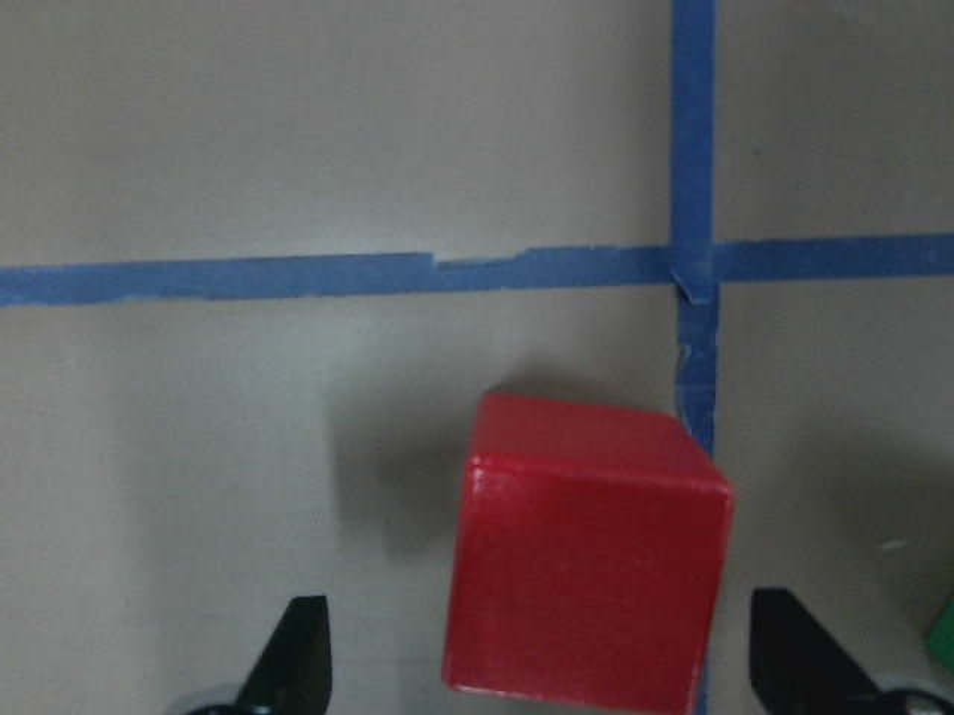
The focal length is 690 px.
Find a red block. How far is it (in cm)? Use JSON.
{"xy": [589, 553], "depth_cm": 12.3}
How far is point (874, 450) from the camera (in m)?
0.167
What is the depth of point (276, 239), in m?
0.162
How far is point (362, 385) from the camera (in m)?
0.168
